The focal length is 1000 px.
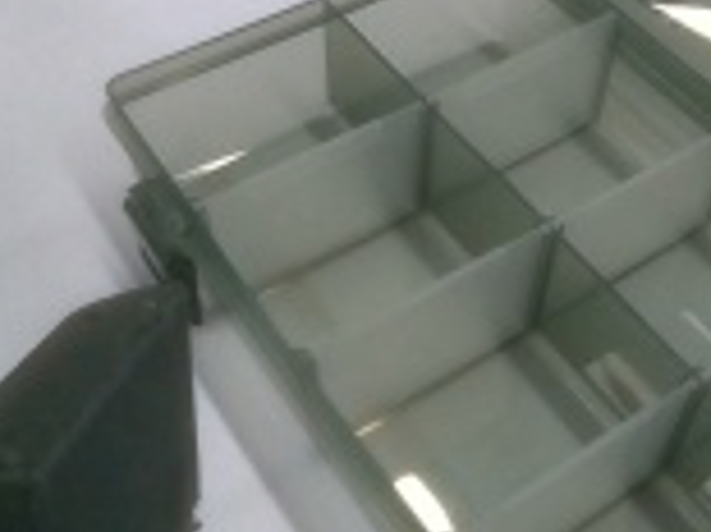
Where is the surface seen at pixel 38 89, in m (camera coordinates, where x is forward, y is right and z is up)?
(0.312, -0.095, 0.054)

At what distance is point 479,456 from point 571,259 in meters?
0.052

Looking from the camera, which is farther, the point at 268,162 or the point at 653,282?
the point at 268,162

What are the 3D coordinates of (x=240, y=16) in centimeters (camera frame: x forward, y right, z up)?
(33.3, -3.7, 8.2)

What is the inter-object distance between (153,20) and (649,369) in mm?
203

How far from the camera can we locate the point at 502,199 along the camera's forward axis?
0.773ft

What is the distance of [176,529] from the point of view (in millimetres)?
94

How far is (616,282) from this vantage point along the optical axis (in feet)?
0.853

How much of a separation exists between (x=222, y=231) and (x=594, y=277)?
3.39 inches

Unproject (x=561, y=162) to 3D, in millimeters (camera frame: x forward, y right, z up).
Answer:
(287, 60, 30)

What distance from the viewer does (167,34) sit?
1.074ft

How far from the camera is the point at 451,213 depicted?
262 millimetres

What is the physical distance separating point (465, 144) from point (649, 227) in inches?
2.09

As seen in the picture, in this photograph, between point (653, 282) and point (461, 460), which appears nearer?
point (461, 460)

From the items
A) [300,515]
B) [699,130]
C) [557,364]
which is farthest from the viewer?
[699,130]

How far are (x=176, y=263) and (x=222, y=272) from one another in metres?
0.020

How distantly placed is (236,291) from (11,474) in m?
0.151

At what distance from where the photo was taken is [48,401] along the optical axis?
7.7 cm

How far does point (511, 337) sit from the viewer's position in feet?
0.815

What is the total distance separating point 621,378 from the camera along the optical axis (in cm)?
22.6

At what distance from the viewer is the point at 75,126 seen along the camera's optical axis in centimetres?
30.2

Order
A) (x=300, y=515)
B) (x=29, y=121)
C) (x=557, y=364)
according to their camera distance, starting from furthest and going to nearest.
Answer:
(x=29, y=121) > (x=557, y=364) > (x=300, y=515)
